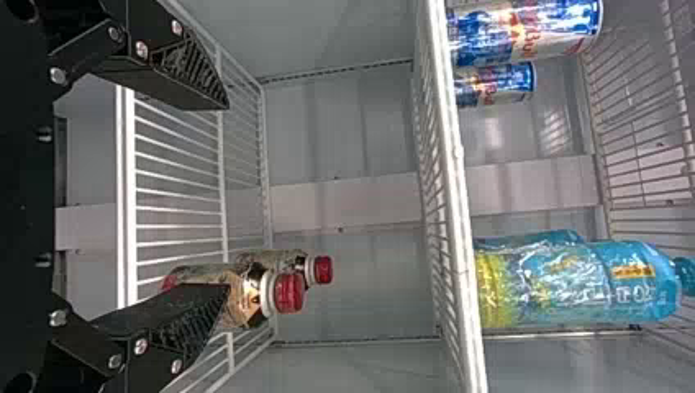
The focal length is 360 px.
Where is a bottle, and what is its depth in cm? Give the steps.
Position in the image: (266, 293)
Endpoints: (233, 264), (233, 326)
Apparent size = 326 - 264 = 62 px
True size ≈ 5.7 cm
Depth = focal length * true size / apparent size = 360 * 5.7 / 62 = 33.1 cm
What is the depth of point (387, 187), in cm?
61.4
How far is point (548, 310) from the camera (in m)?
0.286
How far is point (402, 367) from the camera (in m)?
0.463
